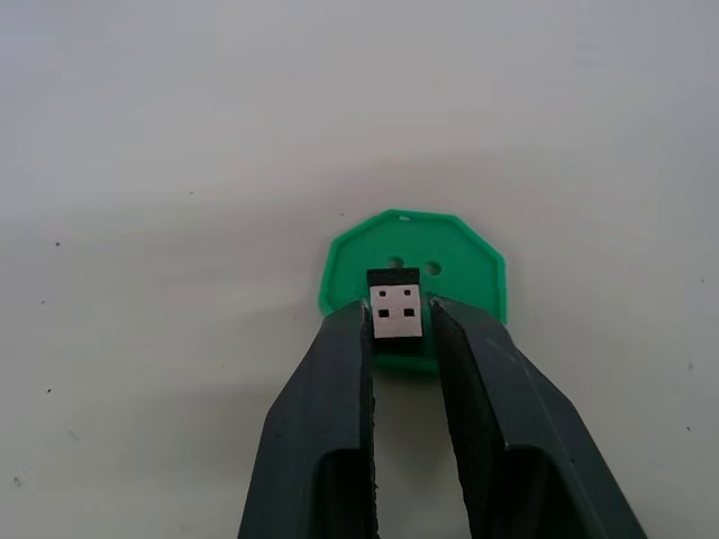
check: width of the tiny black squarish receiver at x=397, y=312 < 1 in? yes
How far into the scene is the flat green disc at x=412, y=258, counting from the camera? 11.9 cm
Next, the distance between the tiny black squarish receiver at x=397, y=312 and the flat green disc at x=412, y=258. 2.3 cm
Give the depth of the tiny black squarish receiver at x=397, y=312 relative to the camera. 10.1 cm
